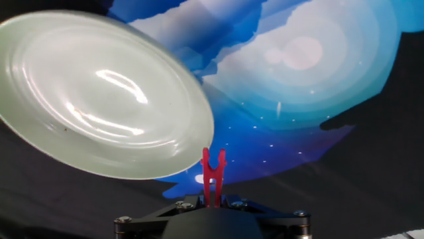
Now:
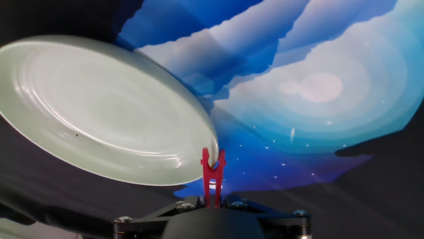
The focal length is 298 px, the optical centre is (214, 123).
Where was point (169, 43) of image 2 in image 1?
[158, 16]
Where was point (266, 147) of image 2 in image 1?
[255, 127]
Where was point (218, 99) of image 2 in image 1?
[207, 75]
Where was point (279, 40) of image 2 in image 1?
[263, 4]
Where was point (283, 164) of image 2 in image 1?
[271, 146]
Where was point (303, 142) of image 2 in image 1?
[289, 116]
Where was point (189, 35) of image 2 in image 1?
[178, 5]
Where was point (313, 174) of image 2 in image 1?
[300, 153]
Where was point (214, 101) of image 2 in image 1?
[203, 78]
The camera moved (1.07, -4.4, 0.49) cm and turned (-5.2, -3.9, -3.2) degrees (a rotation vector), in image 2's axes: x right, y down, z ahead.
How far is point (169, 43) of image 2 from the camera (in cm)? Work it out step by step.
Same point in image 1: (158, 16)
Lens distortion: small
Corrected for the turn = (158, 16) rotated by (5.2, 3.9, 3.2) degrees = (184, -17)
Parallax in y = -17 - 43 = -60 px
Pixels from centre = -17 - 123 = -140 px
Depth = (focal length * move down - pixels from centre * move ahead) / parallax = (298 * (-4.4) - (-140) * 0.49) / (-60) = (-1311.2 - (-68.6)) / (-60) = -1242.6 / (-60) = 20.7 cm
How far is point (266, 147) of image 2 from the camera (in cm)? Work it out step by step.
Same point in image 1: (255, 127)
Lens distortion: small
Corrected for the turn = (255, 127) rotated by (5.2, 3.9, 3.2) degrees = (277, 103)
Parallax in y = 103 - 147 = -44 px
Pixels from centre = 103 - 123 = -20 px
Depth = (focal length * move down - pixels from centre * move ahead) / parallax = (298 * (-4.4) - (-20) * 0.49) / (-44) = (-1311.2 - (-9.8)) / (-44) = -1301.4 / (-44) = 29.6 cm
